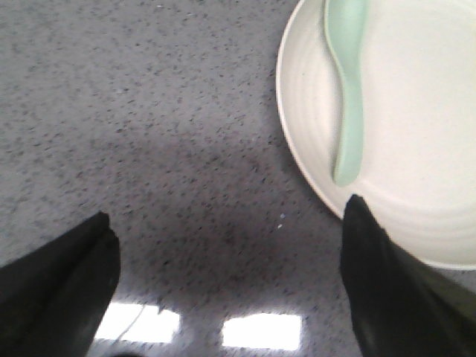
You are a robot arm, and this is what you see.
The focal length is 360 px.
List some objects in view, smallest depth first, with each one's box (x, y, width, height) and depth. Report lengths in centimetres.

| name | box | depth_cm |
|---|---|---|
| white plate | [277, 0, 199, 269] | 25.7 |
| light green spoon | [324, 0, 43, 186] | 26.5 |

